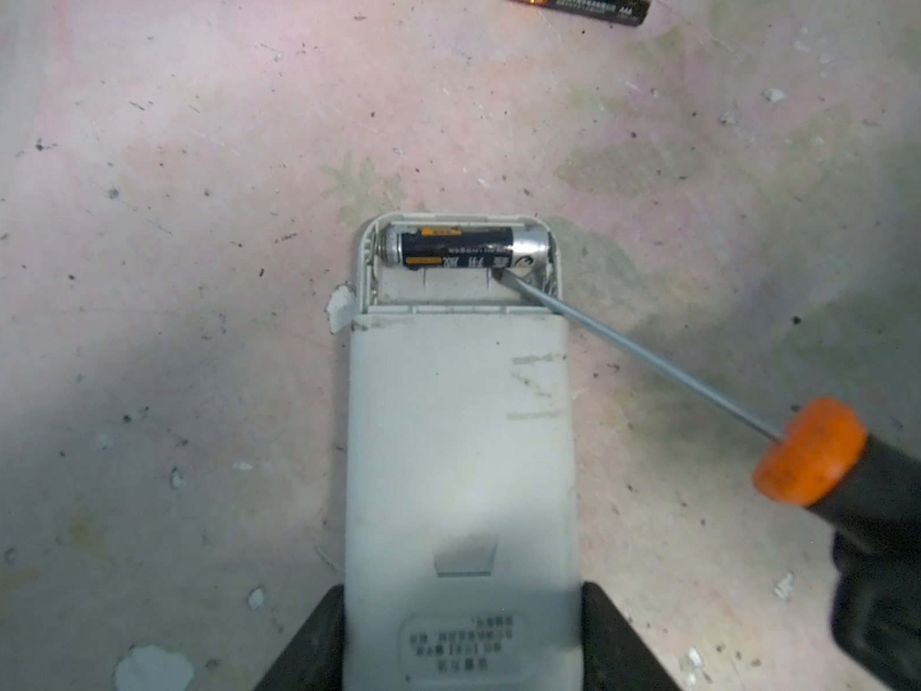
Question: gripper needs to avoid the screwdriver located at (653, 364) — move left or right?
Answer: Left.

Question: Would a straight-line move of 14 centimetres from the gripper's fingertips be enough to reach the seated battery located at (462, 247)? Yes or no?
Answer: Yes.

Question: To get to the screwdriver located at (653, 364) in this view, which way must the face-down remote control located at (456, 431) slide, left or right?
Answer: Right.

Question: If the face-down remote control located at (456, 431) is your reference, is the seated battery located at (462, 247) up or down in this image?
Answer: Up.

Question: If the seated battery located at (462, 247) is your reference, is the screwdriver located at (653, 364) up or down in this image?
Answer: Down.

